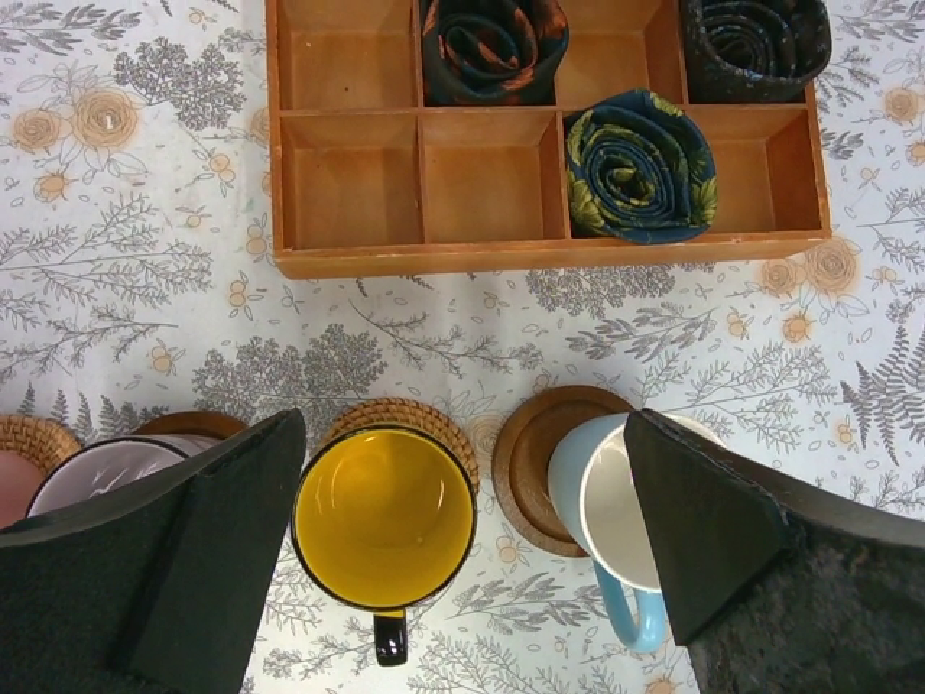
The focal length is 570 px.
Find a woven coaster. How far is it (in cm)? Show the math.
Position in the image: (44, 441)
Opposite edges: (24, 457), (48, 419)
Size in pixels = sqrt((48 - 24)^2 + (457 - 419)^2) = 45 px
Actual size ≈ 2.5 cm
Distance from the camera = focal length * actual size / size in pixels = 570 * 2.5 / 45 = 31.7 cm
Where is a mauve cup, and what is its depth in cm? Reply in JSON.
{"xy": [107, 466], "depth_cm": 26.5}
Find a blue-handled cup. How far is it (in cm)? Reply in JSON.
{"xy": [617, 524], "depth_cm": 33.9}
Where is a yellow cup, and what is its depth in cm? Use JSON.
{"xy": [383, 513], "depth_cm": 34.9}
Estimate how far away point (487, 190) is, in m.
0.381
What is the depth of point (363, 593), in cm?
27.5
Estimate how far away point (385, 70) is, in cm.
38.1
